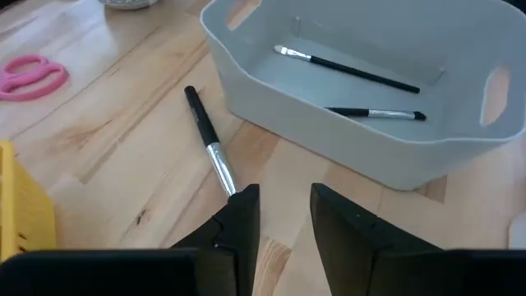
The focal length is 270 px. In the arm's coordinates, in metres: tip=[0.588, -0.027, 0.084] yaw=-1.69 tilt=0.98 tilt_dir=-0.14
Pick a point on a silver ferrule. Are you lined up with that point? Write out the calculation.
Silver ferrule: at (214, 151)
Where the gripper would land if it went straight down: (277, 251)
Offset right in the image ≈ -0.047 m
Offset up in the image ≈ 0.072 m
Image right, in the arm's axes = (cos(yaw), sin(yaw)) = (cos(-1.69), sin(-1.69)) = (-0.119, -0.993)
Image up, in the arm's axes = (-sin(yaw), cos(yaw)) = (0.993, -0.119)
Move = offset right * image right + offset up * image up = -0.047 * (-0.119, -0.993) + 0.072 * (0.993, -0.119) = (0.077, 0.038) m
New position = tip + move = (0.588, -0.027) + (0.077, 0.038) = (0.665, 0.011) m
Length of the move = sqrt(0.077^2 + 0.038^2) = 0.086 m
Lined up (within 0.02 m)? 0.086 >= 0.02, so no
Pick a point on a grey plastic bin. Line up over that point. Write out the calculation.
Grey plastic bin: at (437, 44)
Where the gripper would land if it went straight down: (277, 251)
Offset right in the image ≈ 0.140 m
Offset up in the image ≈ 0.159 m
Image right, in the arm's axes = (cos(yaw), sin(yaw)) = (cos(-1.69), sin(-1.69)) = (-0.119, -0.993)
Image up, in the arm's axes = (-sin(yaw), cos(yaw)) = (0.993, -0.119)
Move = offset right * image right + offset up * image up = 0.140 * (-0.119, -0.993) + 0.159 * (0.993, -0.119) = (0.141, -0.158) m
New position = tip + move = (0.588, -0.027) + (0.141, -0.158) = (0.729, -0.185) m
Length of the move = sqrt(0.141^2 + (-0.158)^2) = 0.212 m
Lined up before the move (within 0.02 m)? 0.212 >= 0.02, so no
